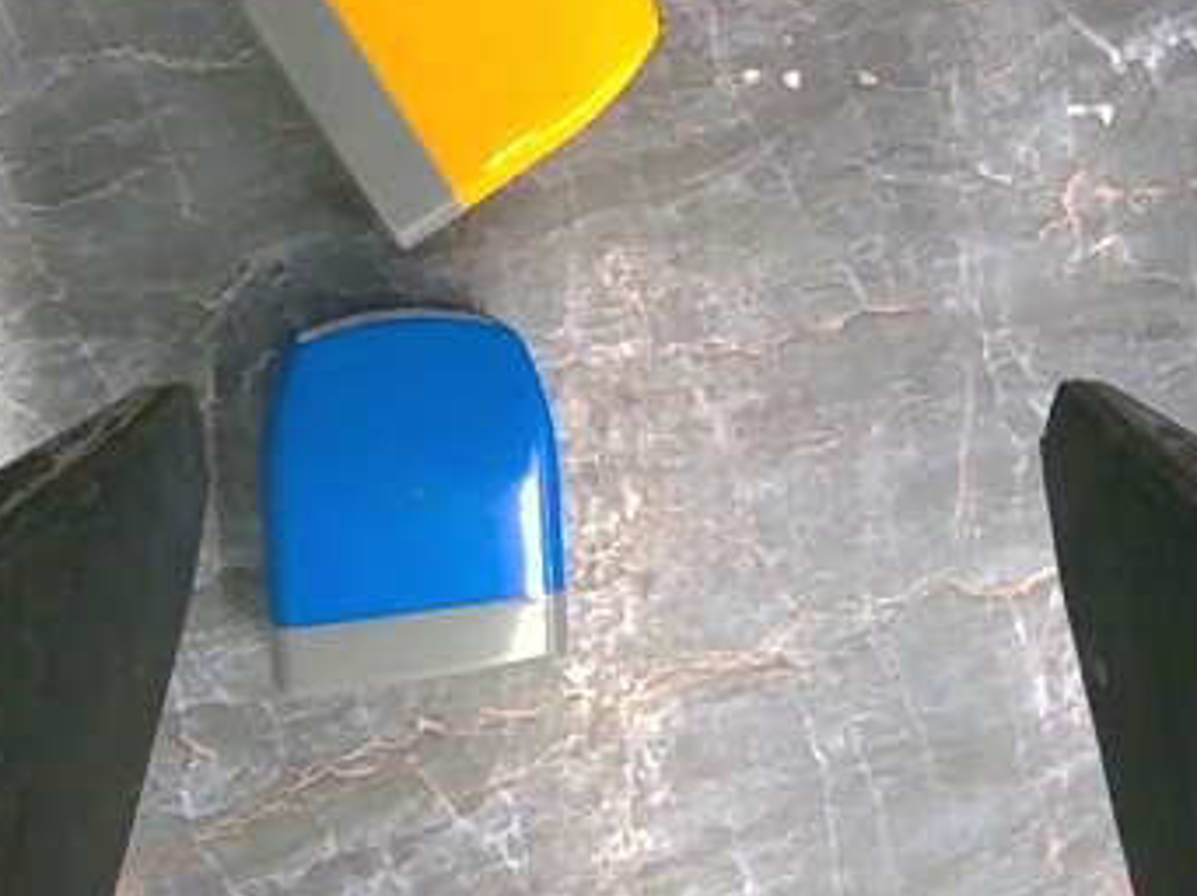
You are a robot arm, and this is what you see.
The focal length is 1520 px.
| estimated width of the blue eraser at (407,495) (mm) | 42 |
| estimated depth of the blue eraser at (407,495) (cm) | 21.5 |
